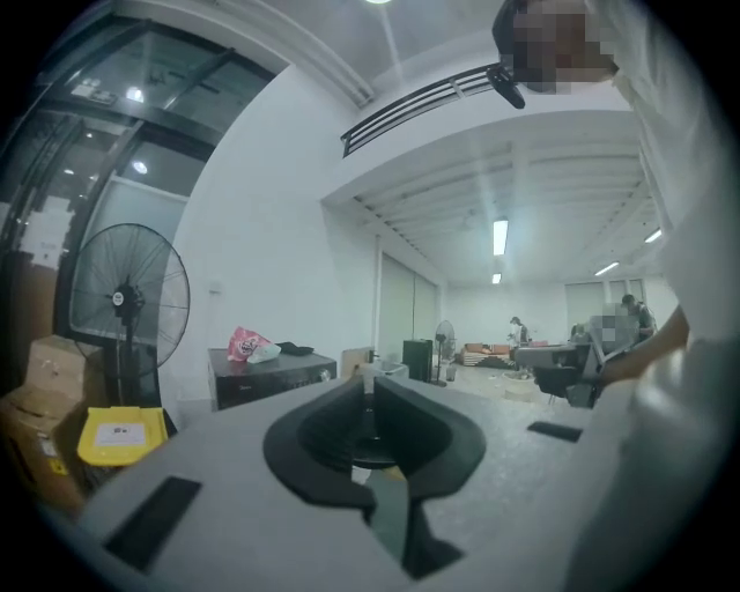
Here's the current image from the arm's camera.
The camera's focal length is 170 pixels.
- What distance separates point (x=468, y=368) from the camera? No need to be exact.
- roughly 15 ft
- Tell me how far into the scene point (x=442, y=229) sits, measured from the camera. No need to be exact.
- roughly 9 ft
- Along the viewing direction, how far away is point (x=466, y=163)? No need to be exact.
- roughly 5 ft
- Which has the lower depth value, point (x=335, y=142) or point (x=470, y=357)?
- point (x=335, y=142)
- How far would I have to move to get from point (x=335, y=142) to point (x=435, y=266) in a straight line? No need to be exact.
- roughly 12 ft
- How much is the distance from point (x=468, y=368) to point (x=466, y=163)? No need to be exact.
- roughly 17 ft
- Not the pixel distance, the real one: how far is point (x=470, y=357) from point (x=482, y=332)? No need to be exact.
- roughly 3 ft
